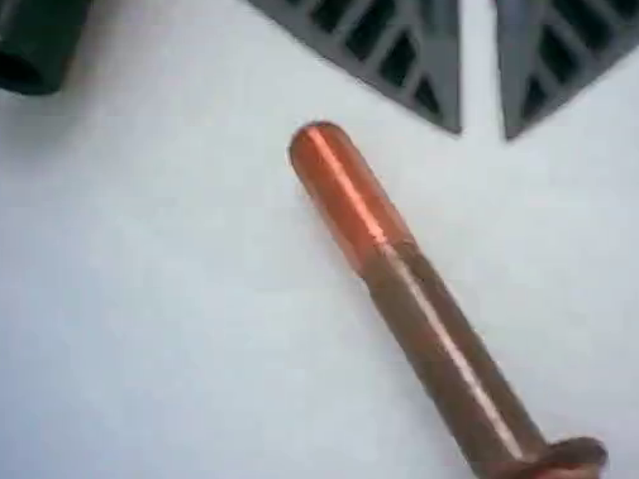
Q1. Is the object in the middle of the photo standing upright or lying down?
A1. It is lying down.

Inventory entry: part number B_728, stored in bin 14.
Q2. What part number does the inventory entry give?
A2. B_728

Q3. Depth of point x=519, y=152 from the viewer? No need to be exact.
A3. Approx. 7 inches

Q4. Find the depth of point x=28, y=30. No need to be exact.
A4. Approx. 5 inches

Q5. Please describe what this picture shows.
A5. A shiny copper-coloured pin with a rounded tip and a flanged end is on a white surface, with a dark tube at the top left and two grey ribbed gripper fingers at the top.

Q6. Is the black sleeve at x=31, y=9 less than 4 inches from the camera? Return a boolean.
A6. False

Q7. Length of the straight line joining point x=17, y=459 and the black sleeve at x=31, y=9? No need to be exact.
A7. Approx. 7 inches

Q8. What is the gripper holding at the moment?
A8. The gripper isn't holding anything.

